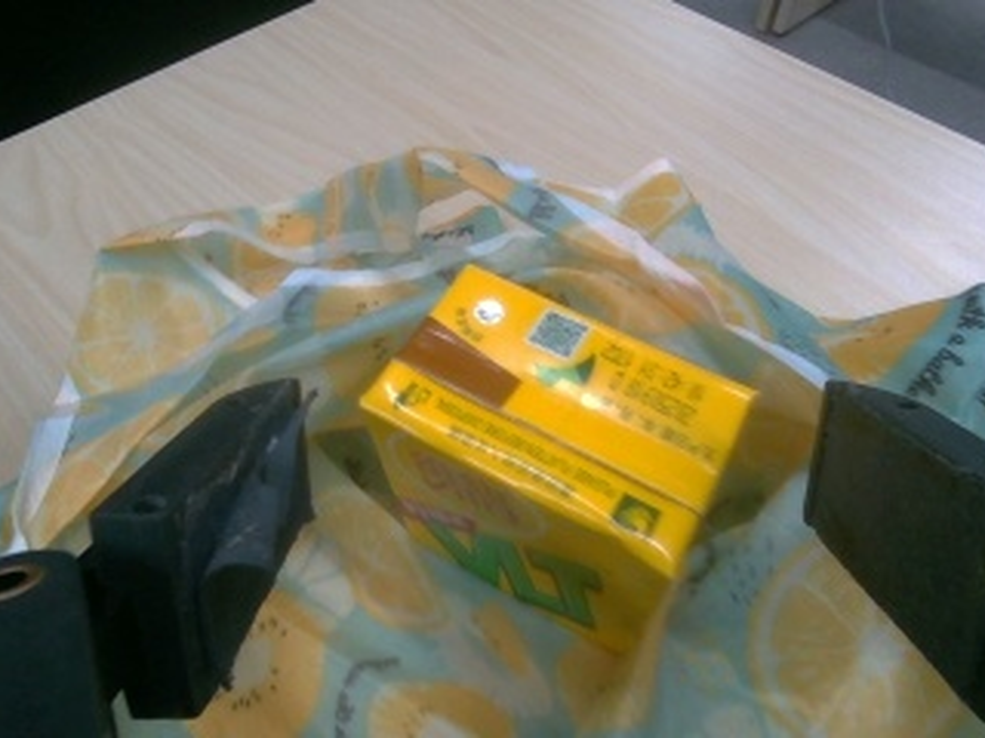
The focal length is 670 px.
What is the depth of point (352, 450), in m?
0.191
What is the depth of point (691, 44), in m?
0.367
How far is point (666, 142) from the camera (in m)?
0.324
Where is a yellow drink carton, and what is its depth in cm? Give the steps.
Pixel: (555, 435)
Opposite edges: (376, 380), (698, 527)
Apparent span = √((698 − 376)² + (527 − 380)²) = 354 px
Physical span ≈ 6.5 cm
Depth = focal length × physical span ÷ apparent span = 670 × 6.5 ÷ 354 = 12.3 cm
